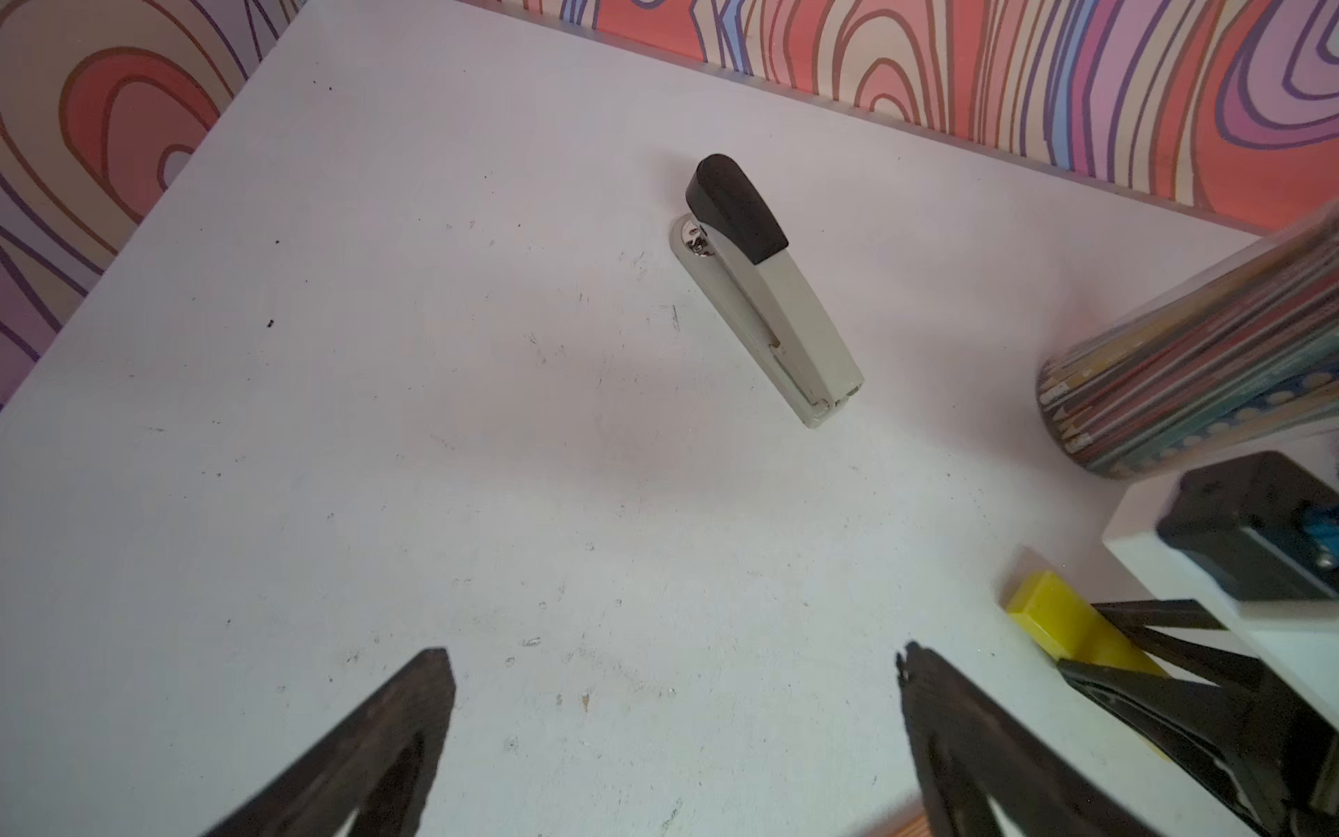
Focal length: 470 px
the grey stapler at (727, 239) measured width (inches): 2.1
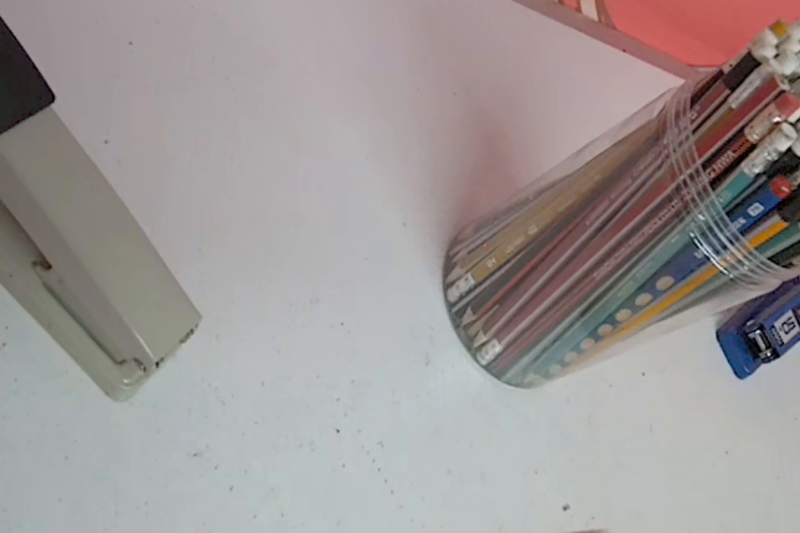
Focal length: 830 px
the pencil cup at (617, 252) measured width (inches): 3.0
